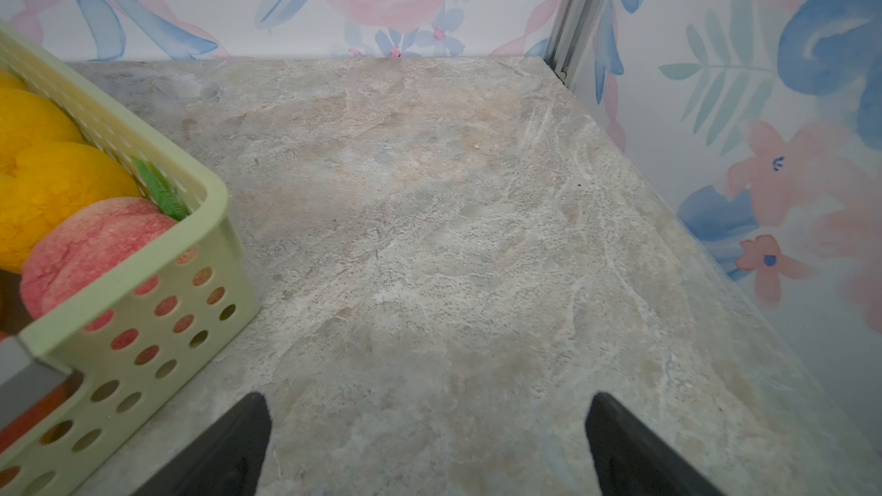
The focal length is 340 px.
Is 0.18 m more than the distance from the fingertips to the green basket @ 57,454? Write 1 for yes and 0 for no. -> 1
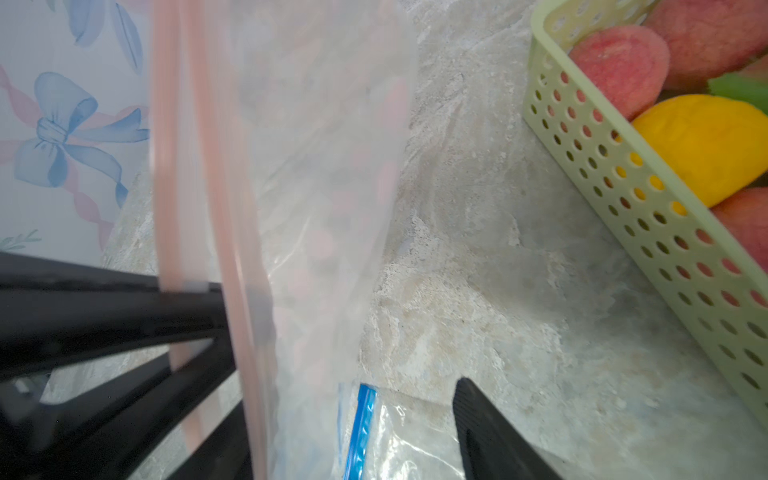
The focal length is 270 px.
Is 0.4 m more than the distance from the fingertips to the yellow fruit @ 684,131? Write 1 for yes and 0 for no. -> 1
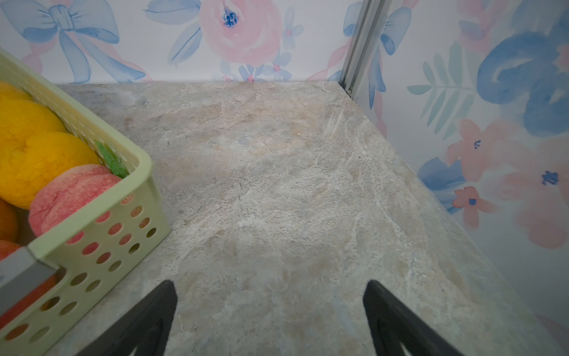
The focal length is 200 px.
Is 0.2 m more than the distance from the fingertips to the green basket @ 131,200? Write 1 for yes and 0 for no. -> 1
